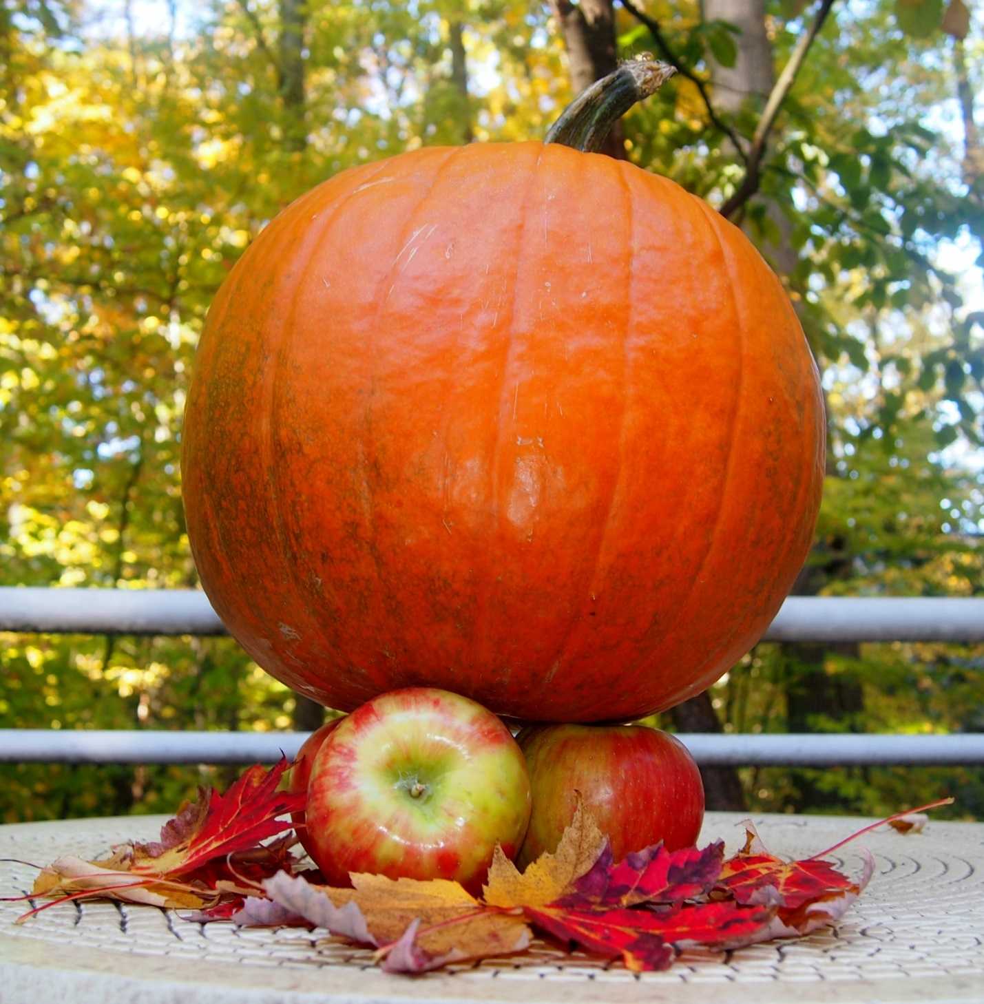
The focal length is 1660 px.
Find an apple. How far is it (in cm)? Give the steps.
Position in the image: (416, 789)
Edges: (307, 813), (524, 767)
Span in the image = √((524 - 307)² + (813 - 767)²) = 222 px
True span ≈ 7.9 cm
Depth = focal length × true span / span in the image = 1660 × 7.9 / 222 = 59.1 cm
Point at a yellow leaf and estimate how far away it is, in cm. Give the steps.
Position in the image: (433, 912)
Edges: (324, 890), (527, 942)
Span in the image = √((527 - 324)² + (942 - 890)²) = 210 px
True span ≈ 6.6 cm
Depth = focal length × true span / span in the image = 1660 × 6.6 / 210 = 52.2 cm
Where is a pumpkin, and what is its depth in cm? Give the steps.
Position in the image: (504, 436)
Edges: (188, 446), (821, 425)
Span in the image = √((821 - 188)² + (446 - 425)²) = 633 px
True span ≈ 25.7 cm
Depth = focal length × true span / span in the image = 1660 × 25.7 / 633 = 67.4 cm
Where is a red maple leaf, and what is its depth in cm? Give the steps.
Position in the image: (652, 929)
Edges: (529, 920), (768, 924)
Span in the image = √((768 - 529)² + (924 - 920)²) = 239 px
True span ≈ 7.5 cm
Depth = focal length × true span / span in the image = 1660 × 7.5 / 239 = 52.1 cm
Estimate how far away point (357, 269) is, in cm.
68.0
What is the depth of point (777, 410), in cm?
69.3
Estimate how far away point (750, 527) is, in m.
0.685
